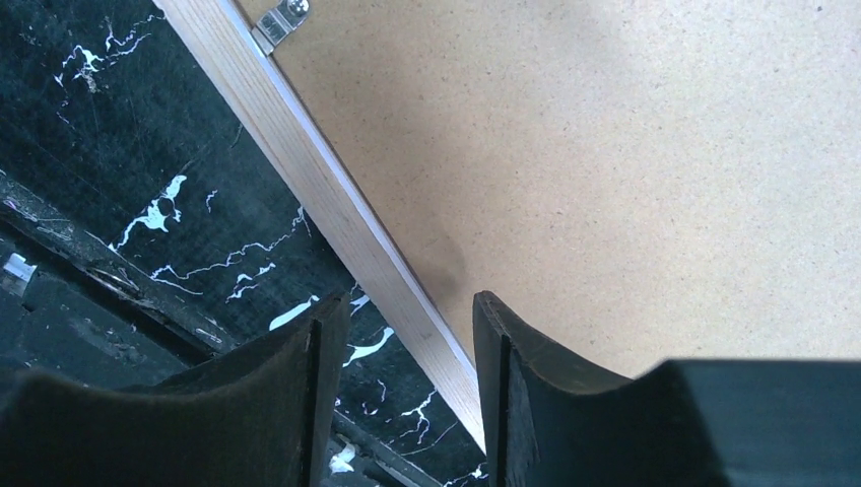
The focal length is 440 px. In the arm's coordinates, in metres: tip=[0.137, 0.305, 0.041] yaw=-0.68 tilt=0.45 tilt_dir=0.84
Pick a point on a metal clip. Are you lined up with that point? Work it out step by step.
Metal clip: pixel (282, 22)
Where the gripper would land: (408, 284)
Gap right in the picture ~ -0.034 m
Gap up in the picture ~ 0.085 m
Picture right, in the arm's axes = (cos(yaw), sin(yaw)) = (cos(-0.68), sin(-0.68)) = (0.778, -0.629)
Picture up, in the arm's axes = (-sin(yaw), cos(yaw)) = (0.629, 0.778)
Move = gap right * picture right + gap up * picture up = -0.034 * (0.778, -0.629) + 0.085 * (0.629, 0.778) = (0.027, 0.088) m
New position = tip + move = (0.137, 0.305) + (0.027, 0.088) = (0.164, 0.393) m
Distance to move = sqrt(0.027**2 + 0.088**2) = 0.092 m
Lined up (within 0.02 m)? 0.092 >= 0.02, so no
